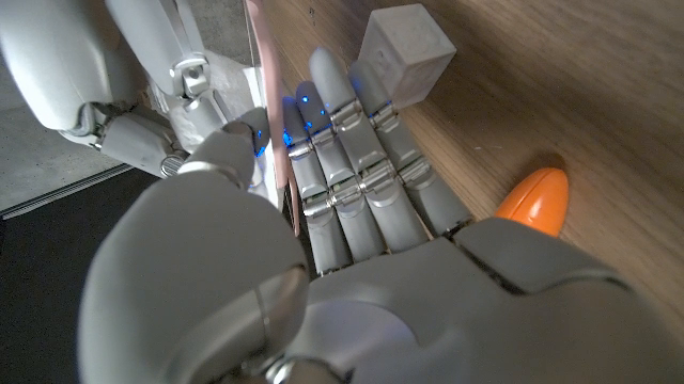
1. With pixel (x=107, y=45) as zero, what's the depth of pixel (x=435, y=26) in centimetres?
~7 cm
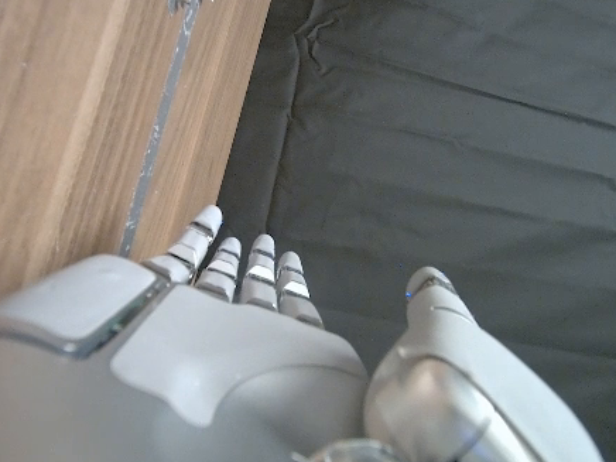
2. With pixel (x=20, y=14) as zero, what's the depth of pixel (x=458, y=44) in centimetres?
~43 cm
